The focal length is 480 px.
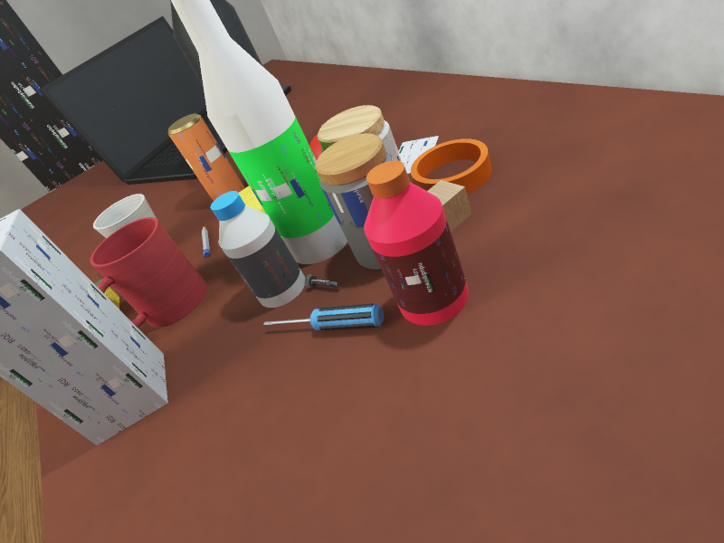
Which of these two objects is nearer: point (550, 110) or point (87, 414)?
point (87, 414)

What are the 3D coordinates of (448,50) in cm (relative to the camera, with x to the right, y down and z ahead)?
(15.4, -39.4, 85.2)

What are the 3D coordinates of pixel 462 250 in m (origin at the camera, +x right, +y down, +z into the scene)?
(0.100, -0.021, 0.473)

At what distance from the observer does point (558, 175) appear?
505 mm

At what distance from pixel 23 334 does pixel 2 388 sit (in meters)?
1.806

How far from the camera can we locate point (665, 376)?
0.312m

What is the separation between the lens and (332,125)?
1.690 feet

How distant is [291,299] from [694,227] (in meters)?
0.373

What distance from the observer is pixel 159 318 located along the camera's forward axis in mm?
555

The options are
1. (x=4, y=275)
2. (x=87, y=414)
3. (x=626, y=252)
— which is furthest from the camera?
(x=87, y=414)

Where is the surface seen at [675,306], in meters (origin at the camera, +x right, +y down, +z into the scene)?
(0.226, 0.025, 0.345)

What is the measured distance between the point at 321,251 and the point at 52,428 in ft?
1.108

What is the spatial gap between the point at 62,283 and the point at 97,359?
70mm

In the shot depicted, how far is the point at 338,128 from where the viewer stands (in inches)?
19.85

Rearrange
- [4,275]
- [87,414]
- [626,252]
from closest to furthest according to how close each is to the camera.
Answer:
[4,275] < [626,252] < [87,414]

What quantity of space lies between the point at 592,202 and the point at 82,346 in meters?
0.475

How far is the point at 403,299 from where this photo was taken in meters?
0.406

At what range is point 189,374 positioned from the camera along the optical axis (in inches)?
19.09

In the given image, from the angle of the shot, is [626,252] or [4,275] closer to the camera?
[4,275]

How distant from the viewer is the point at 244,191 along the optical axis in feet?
2.176

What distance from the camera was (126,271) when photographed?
51.0cm

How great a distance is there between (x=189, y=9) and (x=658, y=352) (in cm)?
44.7

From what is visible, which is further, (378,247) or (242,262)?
(242,262)
